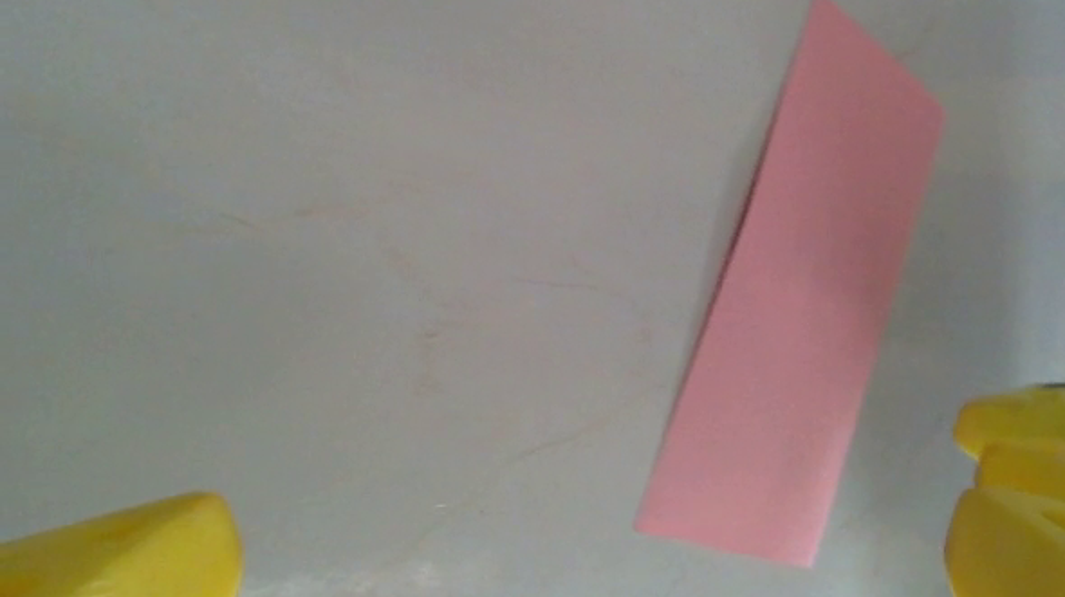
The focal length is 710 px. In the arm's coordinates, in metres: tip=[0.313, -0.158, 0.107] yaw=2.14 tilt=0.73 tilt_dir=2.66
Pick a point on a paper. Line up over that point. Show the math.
Paper: pixel (795, 320)
Where the gripper would land: (350, 383)
Gap right in the picture ≈ 0.163 m
Gap up in the picture ≈ -0.006 m, after correcting for the viewing angle (in raw pixels, the point is above the landing spot)
Picture right, in the arm's axes = (cos(yaw), sin(yaw)) = (cos(2.14), sin(2.14)) = (-0.539, 0.842)
Picture up, in the arm's axes = (-sin(yaw), cos(yaw)) = (-0.842, -0.539)
Move = gap right * picture right + gap up * picture up = 0.163 * (-0.539, 0.842) + (-0.006) * (-0.842, -0.539) = (-0.083, 0.140) m
Goal = tip + move = (0.313, -0.158) + (-0.083, 0.140) = (0.230, -0.018) m
Length of the move = sqrt((-0.083)^2 + 0.140^2) = 0.163 m
Already lined up (within 0.02 m)? 0.163 >= 0.02, so no
